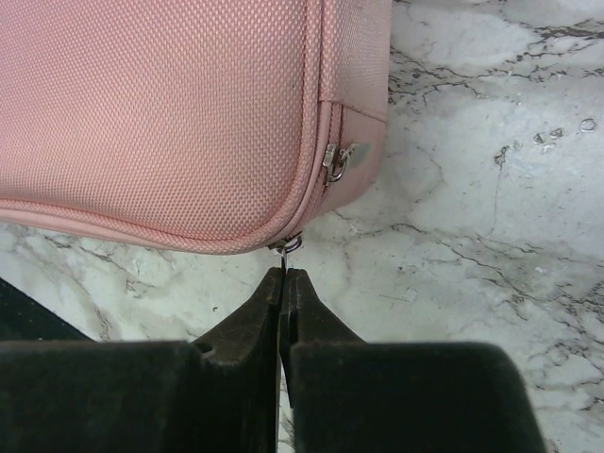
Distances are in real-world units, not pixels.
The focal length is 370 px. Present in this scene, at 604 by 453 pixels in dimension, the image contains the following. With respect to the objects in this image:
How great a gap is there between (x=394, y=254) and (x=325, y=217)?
44 mm

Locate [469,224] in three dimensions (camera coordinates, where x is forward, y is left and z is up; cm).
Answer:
(18.7, -8.4, 0.2)

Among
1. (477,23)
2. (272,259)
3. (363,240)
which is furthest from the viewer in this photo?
(272,259)

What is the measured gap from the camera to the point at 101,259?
0.28 meters

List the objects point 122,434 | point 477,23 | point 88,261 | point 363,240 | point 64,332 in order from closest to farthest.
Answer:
point 122,434 → point 477,23 → point 363,240 → point 88,261 → point 64,332

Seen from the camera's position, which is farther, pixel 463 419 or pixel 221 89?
pixel 221 89

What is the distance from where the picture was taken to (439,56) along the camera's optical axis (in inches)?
6.93

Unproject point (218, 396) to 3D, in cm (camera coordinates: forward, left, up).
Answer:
(4.1, 0.9, -1.9)

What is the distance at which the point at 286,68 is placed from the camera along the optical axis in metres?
0.10

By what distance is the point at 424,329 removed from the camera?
206 mm

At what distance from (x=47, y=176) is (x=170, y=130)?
0.06 metres

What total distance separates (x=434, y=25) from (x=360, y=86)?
87 mm

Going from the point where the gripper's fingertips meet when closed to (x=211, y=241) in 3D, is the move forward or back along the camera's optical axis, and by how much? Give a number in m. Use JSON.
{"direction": "back", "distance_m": 0.026}

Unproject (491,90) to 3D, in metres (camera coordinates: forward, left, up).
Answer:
(0.171, -0.087, 0.064)

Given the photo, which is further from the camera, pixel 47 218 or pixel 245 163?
pixel 47 218

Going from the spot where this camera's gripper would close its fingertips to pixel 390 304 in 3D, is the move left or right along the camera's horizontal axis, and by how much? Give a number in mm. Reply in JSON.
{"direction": "right", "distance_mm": 56}

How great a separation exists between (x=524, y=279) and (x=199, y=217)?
0.522ft

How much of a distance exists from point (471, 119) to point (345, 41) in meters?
0.10

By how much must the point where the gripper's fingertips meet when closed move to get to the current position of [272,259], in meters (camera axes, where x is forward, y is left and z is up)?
(0.082, 0.013, -0.001)

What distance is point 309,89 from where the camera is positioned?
0.340 ft

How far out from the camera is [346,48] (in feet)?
0.35

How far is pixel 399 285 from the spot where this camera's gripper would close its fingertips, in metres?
0.08

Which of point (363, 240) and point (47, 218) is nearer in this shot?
point (47, 218)

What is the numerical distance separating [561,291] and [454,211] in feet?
0.21

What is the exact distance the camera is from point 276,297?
10.7 cm

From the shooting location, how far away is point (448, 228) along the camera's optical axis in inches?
7.50

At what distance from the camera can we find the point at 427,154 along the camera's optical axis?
187 millimetres
